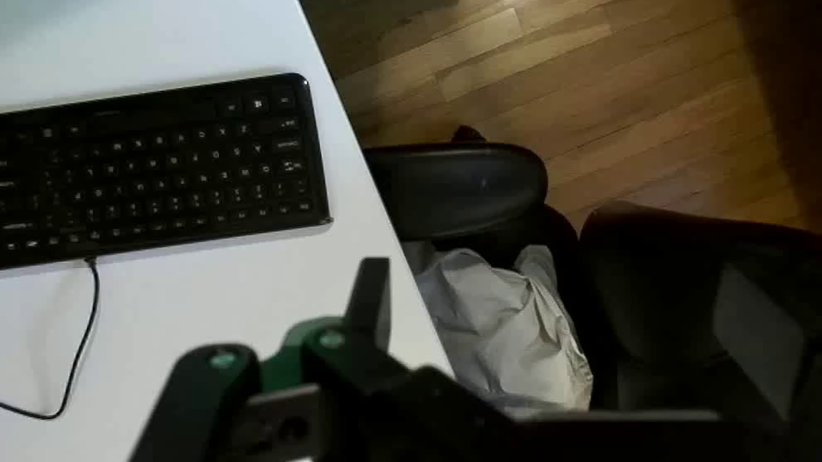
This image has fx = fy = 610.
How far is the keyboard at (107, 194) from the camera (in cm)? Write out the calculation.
Actual size ≈ 13.6 cm
Edge pixels: (94, 101), (116, 252)
Apparent size = sqrt((116 - 94)^2 + (252 - 101)^2) = 153 px
Distance from the camera = focal length * actual size / apparent size = 610 * 13.6 / 153 = 54.2 cm
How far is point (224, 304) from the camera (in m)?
0.581
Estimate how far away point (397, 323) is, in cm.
58.5
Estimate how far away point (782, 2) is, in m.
1.277
